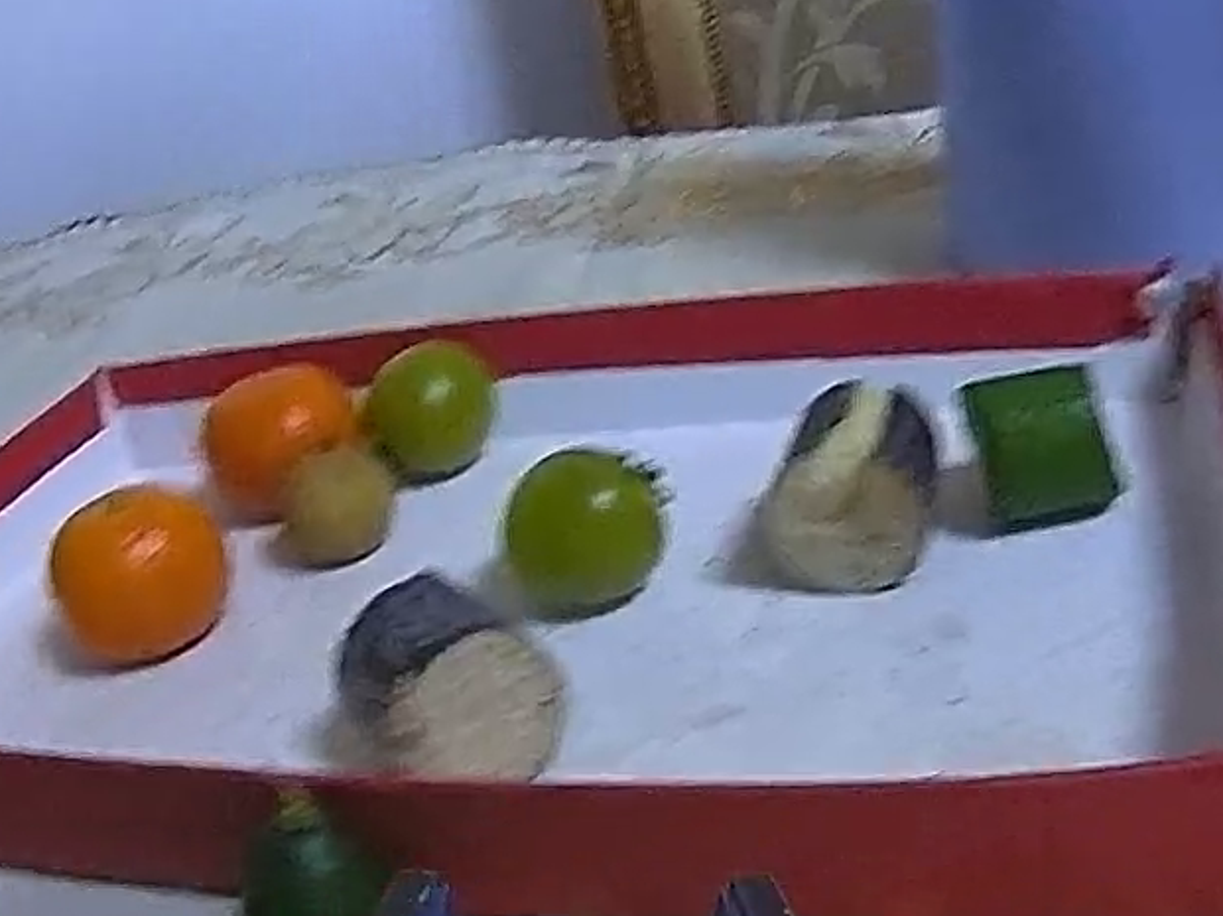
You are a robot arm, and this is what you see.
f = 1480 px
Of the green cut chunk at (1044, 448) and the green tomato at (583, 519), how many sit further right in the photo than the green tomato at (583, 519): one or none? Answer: one
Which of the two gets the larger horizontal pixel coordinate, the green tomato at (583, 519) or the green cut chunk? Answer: the green cut chunk
